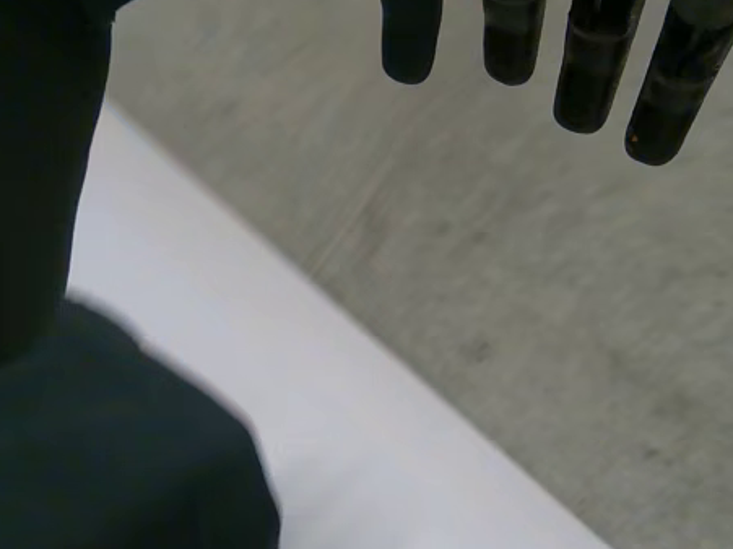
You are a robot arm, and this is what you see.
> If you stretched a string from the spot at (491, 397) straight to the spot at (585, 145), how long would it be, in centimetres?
Straight line: 28.1 cm.
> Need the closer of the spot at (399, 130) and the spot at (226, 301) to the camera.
The spot at (226, 301) sits closer.
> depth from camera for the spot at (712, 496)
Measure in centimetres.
Estimated at 61.0 cm.
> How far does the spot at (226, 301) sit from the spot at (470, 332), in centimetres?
roughly 26.3 cm
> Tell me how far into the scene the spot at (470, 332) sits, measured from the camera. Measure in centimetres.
69.7 cm from the camera.
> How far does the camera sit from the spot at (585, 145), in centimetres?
The depth is 63.0 cm.
